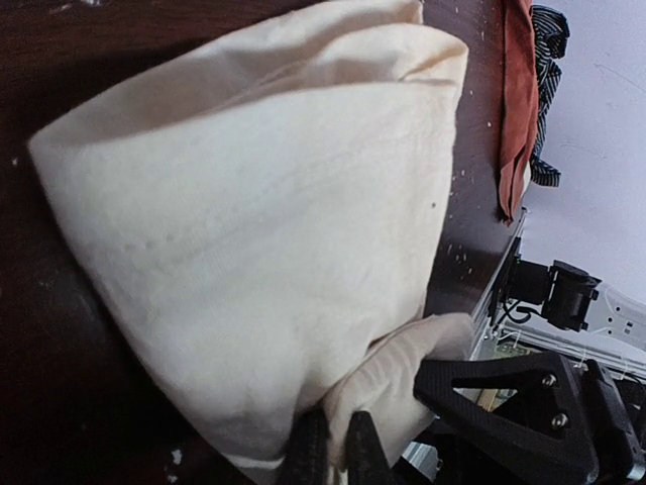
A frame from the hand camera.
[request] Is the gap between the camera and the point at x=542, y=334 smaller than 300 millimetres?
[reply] no
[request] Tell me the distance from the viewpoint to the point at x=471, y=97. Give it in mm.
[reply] 180 millimetres
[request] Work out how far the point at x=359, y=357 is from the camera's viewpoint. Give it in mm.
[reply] 100 millimetres
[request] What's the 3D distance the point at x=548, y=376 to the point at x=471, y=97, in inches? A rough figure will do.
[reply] 6 inches
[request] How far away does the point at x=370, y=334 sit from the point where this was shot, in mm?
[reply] 104 millimetres
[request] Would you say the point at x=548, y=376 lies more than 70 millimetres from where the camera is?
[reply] yes
